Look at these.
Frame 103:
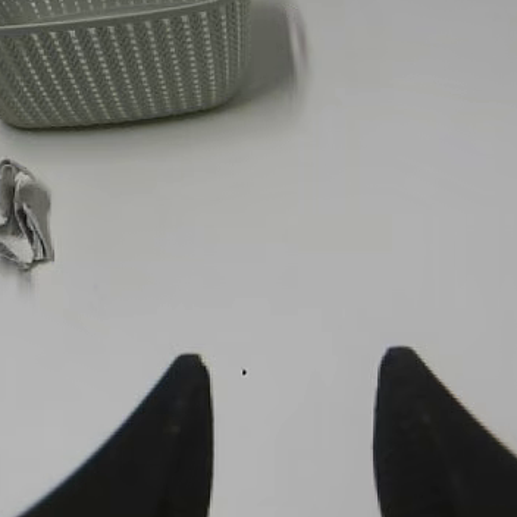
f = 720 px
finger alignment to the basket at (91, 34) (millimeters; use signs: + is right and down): (-111, -17)
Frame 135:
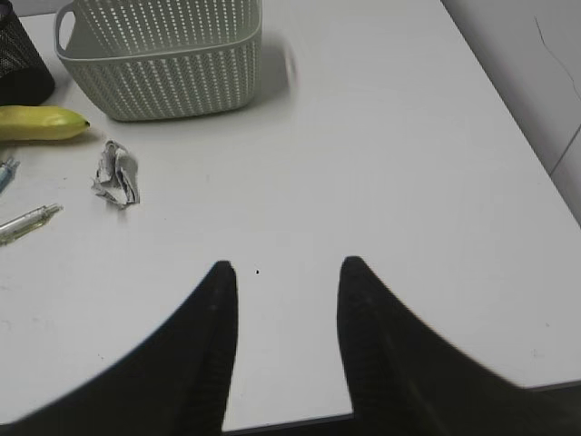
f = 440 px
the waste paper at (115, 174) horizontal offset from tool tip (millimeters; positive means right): -161
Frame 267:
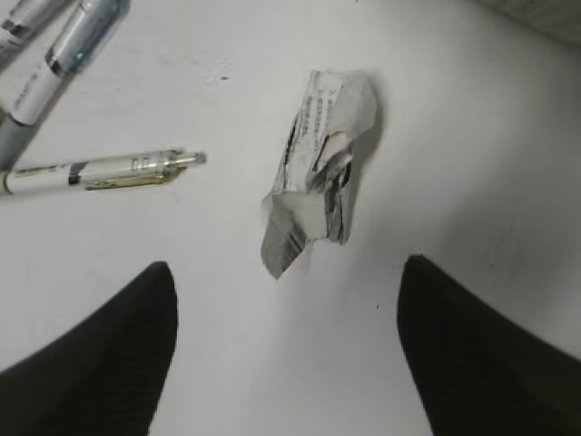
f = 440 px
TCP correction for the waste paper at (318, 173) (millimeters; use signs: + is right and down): (13, -12)
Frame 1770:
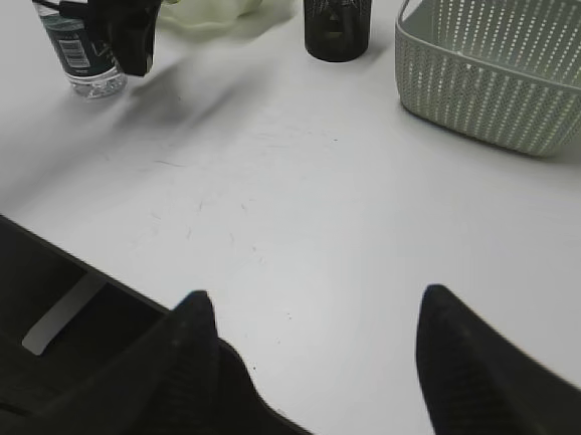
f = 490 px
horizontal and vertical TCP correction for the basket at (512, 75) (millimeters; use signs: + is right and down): (167, -14)
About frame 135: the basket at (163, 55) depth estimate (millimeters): 415
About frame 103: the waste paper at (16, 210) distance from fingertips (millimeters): 356
